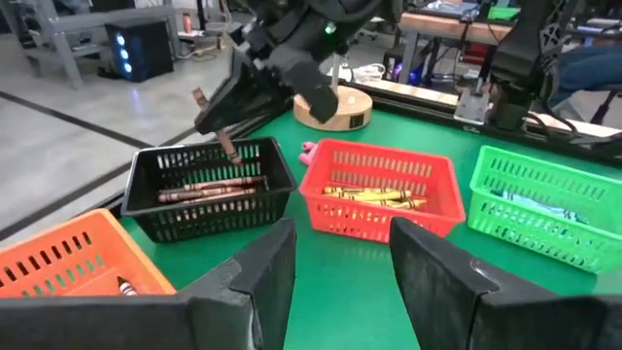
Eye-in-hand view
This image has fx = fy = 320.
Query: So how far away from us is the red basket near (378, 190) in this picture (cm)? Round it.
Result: The red basket near (378, 190) sits about 38 cm away.
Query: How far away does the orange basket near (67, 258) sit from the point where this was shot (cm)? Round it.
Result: The camera is 25 cm from the orange basket near (67, 258).
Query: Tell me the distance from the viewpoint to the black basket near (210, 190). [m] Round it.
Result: Roughly 0.35 m from the viewpoint.
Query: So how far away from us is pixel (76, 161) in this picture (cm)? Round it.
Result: Roughly 164 cm from the viewpoint.
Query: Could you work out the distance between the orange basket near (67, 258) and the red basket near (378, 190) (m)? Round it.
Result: Somewhere around 0.31 m.
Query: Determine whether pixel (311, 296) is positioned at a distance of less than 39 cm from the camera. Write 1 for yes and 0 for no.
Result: 1
